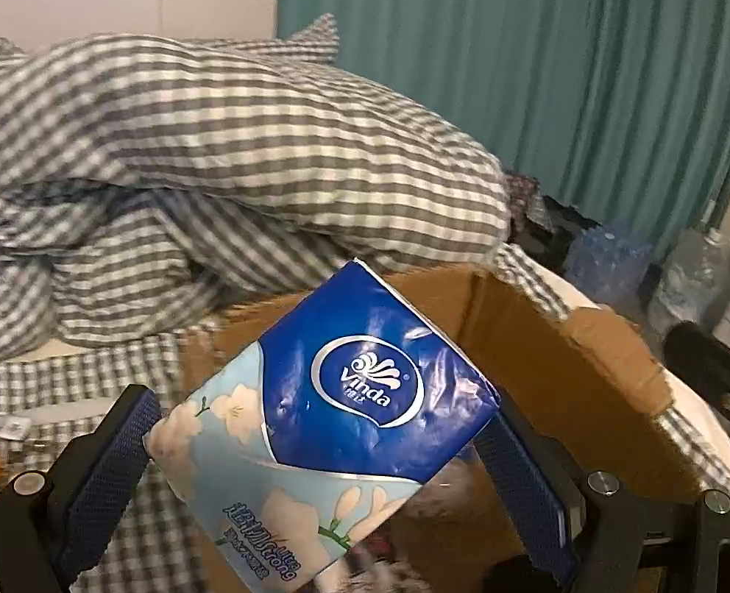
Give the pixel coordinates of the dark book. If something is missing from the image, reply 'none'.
none
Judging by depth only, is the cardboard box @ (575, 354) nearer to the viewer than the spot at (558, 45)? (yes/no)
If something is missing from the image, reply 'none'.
yes
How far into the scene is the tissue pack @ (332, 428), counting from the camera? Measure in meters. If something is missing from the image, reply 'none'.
0.095 meters
